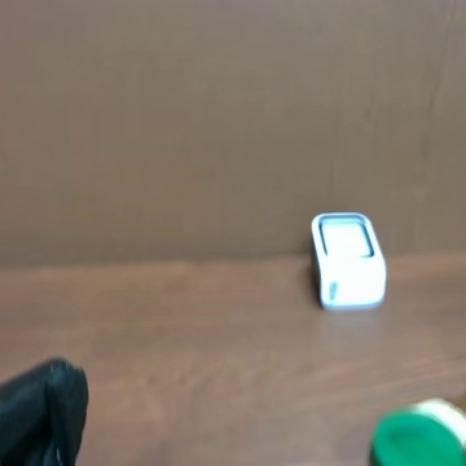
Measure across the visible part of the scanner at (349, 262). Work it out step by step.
Actual size ≈ 14.7 cm
Edge pixels: (349, 212), (349, 310)
Apparent size = 310 − 212 = 98 px
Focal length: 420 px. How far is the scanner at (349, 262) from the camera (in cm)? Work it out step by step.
Distance from the camera = focal length × actual size / apparent size = 420 × 14.7 / 98 = 63.0 cm
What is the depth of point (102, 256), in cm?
69.9
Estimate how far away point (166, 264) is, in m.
0.680
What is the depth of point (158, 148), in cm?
62.5
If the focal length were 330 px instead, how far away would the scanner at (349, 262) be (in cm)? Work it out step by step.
Distance from the camera = focal length × actual size / apparent size = 330 × 14.7 / 98 = 49.5 cm
